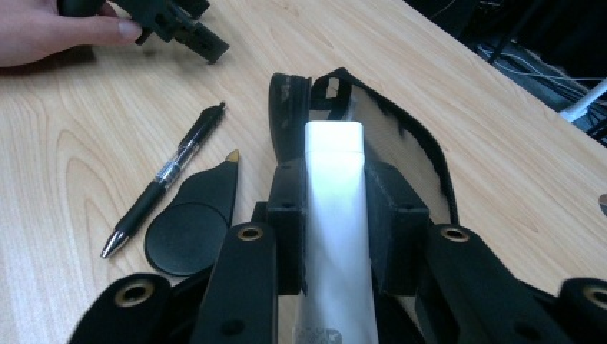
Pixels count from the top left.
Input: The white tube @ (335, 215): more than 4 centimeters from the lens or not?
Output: yes
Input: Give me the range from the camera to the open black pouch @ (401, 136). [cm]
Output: 20 centimeters
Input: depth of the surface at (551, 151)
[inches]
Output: 13 inches
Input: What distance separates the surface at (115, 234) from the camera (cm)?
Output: 18 centimeters
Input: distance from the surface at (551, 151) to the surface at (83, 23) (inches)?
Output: 18 inches
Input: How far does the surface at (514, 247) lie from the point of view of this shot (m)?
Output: 0.24 meters
